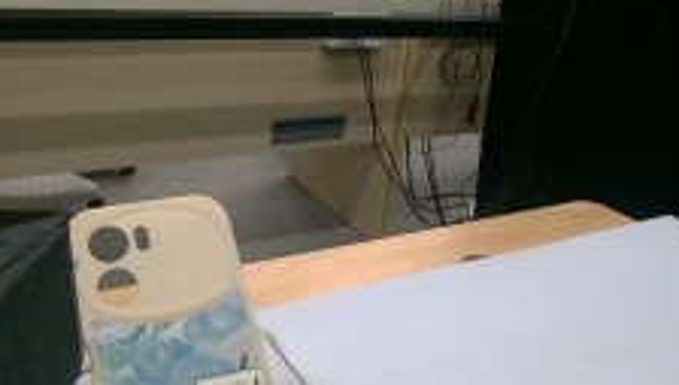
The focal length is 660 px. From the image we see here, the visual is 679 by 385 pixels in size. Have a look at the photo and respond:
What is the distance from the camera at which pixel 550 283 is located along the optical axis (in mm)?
561

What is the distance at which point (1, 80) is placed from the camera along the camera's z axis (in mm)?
1298

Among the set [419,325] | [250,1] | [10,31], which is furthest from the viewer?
[250,1]

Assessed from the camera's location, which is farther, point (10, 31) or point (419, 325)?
point (10, 31)

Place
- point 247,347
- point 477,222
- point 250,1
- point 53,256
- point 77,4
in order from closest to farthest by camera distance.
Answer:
point 53,256, point 247,347, point 477,222, point 77,4, point 250,1

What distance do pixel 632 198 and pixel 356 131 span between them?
0.706 metres

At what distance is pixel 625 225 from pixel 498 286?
0.725 feet

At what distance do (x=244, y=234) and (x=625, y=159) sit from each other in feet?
3.440

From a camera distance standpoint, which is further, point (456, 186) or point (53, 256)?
point (456, 186)

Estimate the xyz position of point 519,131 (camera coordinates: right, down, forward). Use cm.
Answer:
(44.9, -15.1, 165.7)

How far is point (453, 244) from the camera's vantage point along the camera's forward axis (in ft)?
2.146

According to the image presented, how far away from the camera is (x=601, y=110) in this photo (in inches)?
64.39

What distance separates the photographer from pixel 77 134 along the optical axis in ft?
4.670

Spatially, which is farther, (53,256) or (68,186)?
(68,186)

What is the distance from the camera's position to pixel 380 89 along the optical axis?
1761mm

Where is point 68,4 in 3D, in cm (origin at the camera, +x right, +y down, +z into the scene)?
(-53.6, -37.1, 128.3)

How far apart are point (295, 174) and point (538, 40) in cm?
106.0

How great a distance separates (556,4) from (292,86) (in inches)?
25.32

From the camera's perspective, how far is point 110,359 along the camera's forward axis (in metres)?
0.284

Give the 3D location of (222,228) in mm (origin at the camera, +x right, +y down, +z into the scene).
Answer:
(-59, 18, 330)

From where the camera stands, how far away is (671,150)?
4.840ft

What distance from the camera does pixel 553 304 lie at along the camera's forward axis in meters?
0.530

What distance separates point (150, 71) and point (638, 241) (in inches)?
43.74
